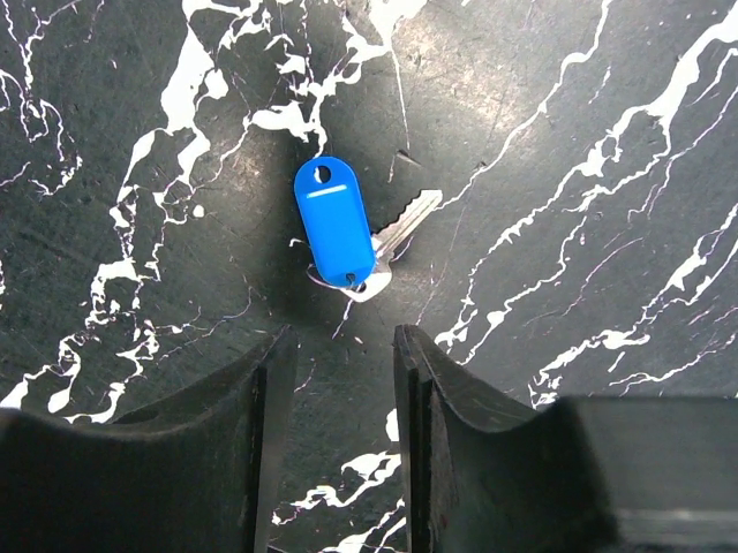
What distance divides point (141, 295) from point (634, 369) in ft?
0.701

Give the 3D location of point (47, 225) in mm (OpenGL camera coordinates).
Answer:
(-115, 20, -160)

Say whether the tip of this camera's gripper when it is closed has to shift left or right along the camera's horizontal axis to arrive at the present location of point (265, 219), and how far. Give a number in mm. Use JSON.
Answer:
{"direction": "left", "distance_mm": 29}

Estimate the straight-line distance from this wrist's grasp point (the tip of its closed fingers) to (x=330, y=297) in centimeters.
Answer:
3.2

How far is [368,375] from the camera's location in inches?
7.75

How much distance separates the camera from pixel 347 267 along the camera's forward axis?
6.60 inches

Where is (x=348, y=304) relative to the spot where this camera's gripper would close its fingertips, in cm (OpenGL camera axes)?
(0.0, 0.7, -3.2)

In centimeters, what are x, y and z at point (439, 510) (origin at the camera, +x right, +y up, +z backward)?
(1.1, -3.7, -7.3)

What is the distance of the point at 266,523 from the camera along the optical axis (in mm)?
100

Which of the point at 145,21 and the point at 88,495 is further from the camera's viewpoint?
the point at 145,21

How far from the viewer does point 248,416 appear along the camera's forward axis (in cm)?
8.2

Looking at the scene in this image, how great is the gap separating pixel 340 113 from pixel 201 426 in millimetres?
116

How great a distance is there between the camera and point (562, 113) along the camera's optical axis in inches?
6.05

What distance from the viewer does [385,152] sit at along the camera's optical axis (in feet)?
0.511

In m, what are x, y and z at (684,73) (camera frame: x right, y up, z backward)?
(0.105, 0.070, -0.150)

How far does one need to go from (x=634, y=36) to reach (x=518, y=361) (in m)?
0.128

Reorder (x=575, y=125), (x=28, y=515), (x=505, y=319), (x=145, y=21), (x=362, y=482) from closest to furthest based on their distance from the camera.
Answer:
(x=28, y=515) → (x=145, y=21) → (x=575, y=125) → (x=505, y=319) → (x=362, y=482)

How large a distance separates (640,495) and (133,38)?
6.49 inches

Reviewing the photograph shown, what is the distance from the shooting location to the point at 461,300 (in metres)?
0.183

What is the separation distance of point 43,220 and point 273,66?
0.324 feet

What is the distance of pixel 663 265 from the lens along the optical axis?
0.597 feet

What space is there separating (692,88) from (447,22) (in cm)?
8.8

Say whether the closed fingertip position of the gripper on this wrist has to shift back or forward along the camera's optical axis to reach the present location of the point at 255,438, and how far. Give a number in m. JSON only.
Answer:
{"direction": "back", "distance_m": 0.063}

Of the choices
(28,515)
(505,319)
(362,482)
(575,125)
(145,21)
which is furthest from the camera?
(362,482)

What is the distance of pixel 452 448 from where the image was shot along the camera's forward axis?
0.062 metres

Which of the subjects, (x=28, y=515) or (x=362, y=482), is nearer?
(x=28, y=515)

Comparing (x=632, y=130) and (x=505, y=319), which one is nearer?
(x=632, y=130)
